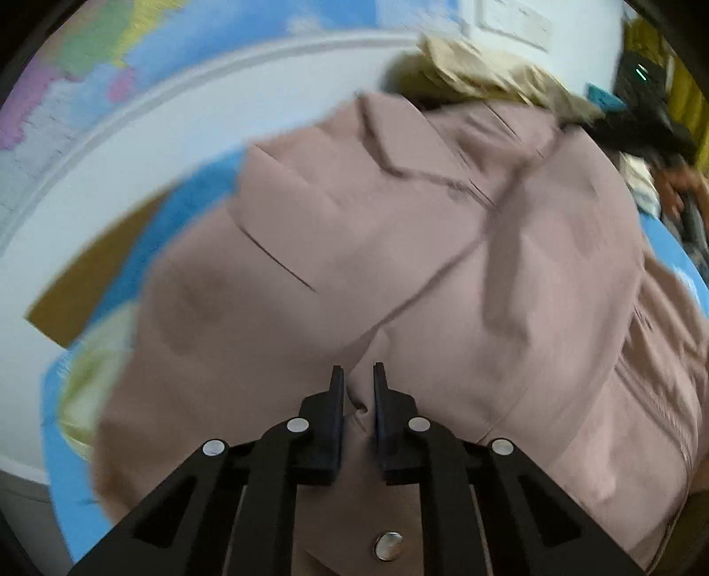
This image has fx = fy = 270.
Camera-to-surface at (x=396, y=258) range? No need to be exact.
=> about 0.18 m
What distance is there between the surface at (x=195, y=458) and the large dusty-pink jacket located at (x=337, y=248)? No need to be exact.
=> about 0.15 m
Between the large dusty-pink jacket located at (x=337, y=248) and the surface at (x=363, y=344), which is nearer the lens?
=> the surface at (x=363, y=344)
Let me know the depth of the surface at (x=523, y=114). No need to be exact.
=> about 0.20 m
